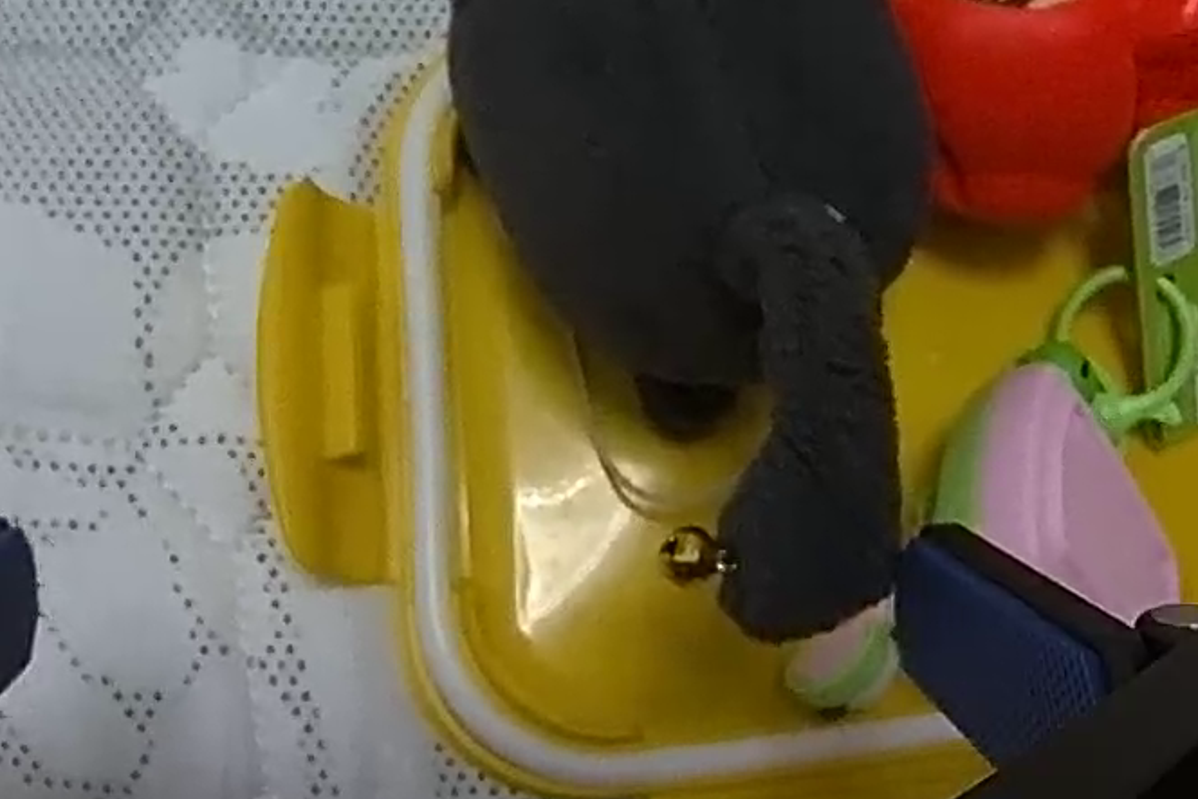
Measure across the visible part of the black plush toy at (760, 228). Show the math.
Actual size ≈ 6.0 cm
Edges: (563, 328), (935, 141)
Size in the image = √((935 − 563)² + (328 − 141)²) = 416 px
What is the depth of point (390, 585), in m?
0.21
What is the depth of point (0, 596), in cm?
12.9
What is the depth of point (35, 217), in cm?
23.1
